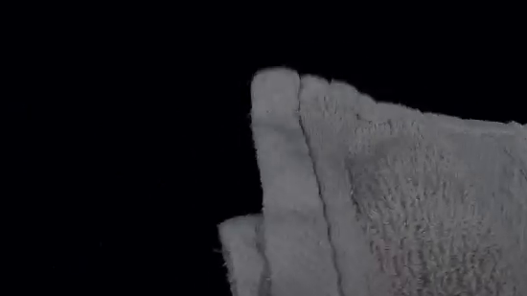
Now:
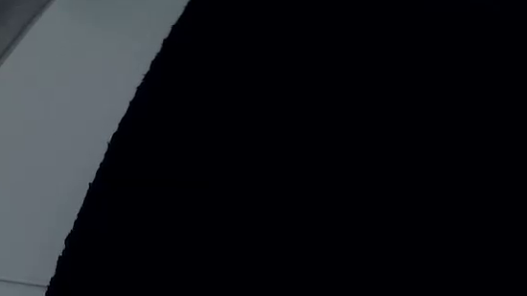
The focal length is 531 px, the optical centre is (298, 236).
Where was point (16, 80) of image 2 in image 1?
out of view
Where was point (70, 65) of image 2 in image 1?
out of view
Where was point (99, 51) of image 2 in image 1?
out of view
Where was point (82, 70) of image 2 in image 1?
out of view
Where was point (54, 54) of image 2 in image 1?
out of view
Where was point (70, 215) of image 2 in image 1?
out of view
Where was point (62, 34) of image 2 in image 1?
out of view
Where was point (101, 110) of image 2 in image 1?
out of view
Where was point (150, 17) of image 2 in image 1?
out of view
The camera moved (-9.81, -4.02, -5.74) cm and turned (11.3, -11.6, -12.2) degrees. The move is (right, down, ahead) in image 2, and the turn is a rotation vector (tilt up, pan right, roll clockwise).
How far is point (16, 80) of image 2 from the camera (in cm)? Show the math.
In image 1: out of view, so can't triangulate
Estimated depth ≈ 41.8 cm
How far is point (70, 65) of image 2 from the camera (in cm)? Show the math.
In image 1: out of view, so can't triangulate
Estimated depth ≈ 41.7 cm
